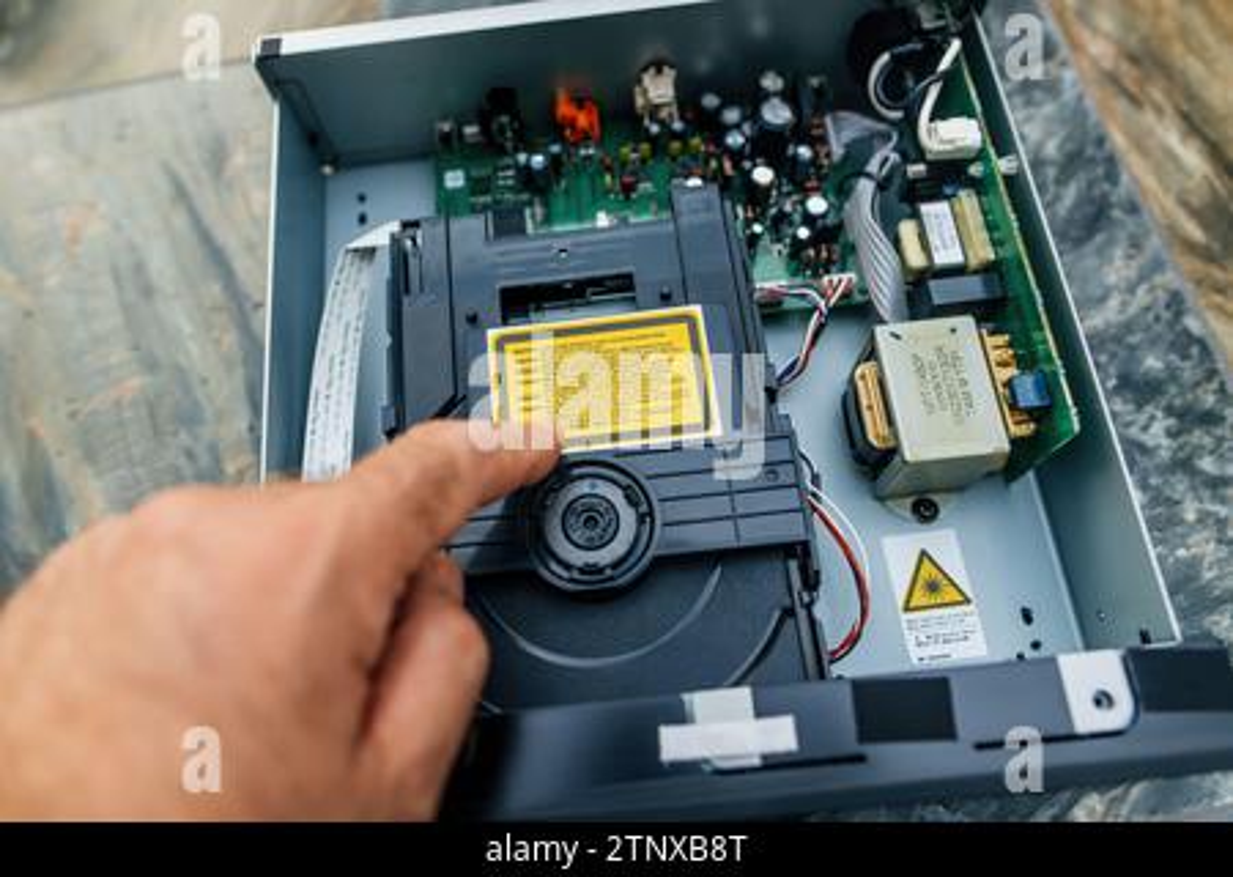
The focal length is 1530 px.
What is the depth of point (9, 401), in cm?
62.3
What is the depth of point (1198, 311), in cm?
60.2
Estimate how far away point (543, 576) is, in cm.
45.2
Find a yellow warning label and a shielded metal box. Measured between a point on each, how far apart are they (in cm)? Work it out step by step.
Yellow warning label: at (609, 379), depth ≈ 47.5 cm
Shielded metal box: at (938, 406), depth ≈ 49.8 cm
Offset in the image plane ≈ 10.7 cm
Depth offset = 49.8 - 47.5 = 2.3 cm
Total distance = √(offset in the image plane² + depth offset²) = √(10.7² + 2.3²) = 10.9 cm
